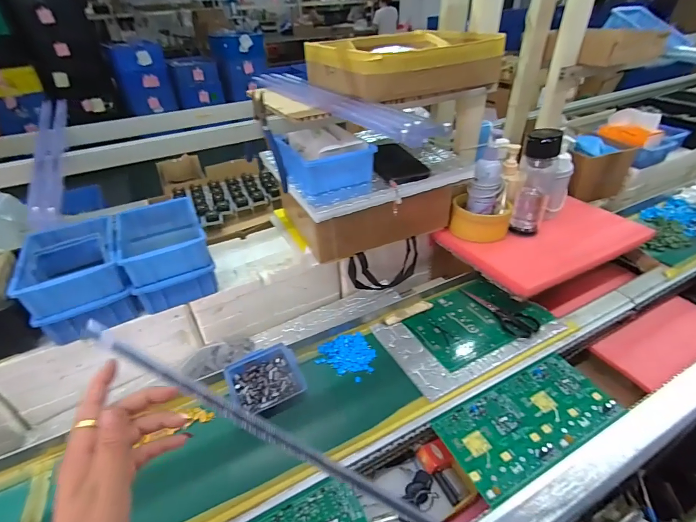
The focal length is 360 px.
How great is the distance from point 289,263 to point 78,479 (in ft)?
1.637

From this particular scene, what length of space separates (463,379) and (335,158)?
15.73 inches

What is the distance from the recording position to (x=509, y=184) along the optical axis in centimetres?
76.6

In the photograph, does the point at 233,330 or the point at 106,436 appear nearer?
the point at 106,436

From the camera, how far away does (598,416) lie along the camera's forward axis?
51.7 centimetres

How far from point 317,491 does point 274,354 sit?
0.206 meters

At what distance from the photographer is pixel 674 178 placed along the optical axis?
3.777 ft

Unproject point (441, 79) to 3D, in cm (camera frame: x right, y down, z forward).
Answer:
(14.8, -28.6, 56.8)

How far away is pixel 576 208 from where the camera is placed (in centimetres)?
84.4

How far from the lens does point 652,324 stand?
67.7 cm

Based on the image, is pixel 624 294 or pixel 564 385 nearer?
pixel 564 385

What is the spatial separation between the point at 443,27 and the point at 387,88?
300 mm

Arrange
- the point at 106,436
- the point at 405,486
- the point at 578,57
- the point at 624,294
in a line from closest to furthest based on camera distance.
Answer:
1. the point at 106,436
2. the point at 405,486
3. the point at 624,294
4. the point at 578,57

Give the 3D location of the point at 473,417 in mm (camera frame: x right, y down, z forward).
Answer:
(183, 228, 526)

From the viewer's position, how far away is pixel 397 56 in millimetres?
506

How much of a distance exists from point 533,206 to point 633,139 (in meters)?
0.607

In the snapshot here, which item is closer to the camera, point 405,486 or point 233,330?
point 405,486

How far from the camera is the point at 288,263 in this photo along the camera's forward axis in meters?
0.716

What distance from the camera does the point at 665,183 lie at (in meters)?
1.138

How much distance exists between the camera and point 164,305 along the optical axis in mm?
614

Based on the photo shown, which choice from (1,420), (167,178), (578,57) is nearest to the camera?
(1,420)

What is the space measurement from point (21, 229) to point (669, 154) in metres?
1.687

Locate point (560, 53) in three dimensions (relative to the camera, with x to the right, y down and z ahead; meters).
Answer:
(0.456, -0.444, 0.770)
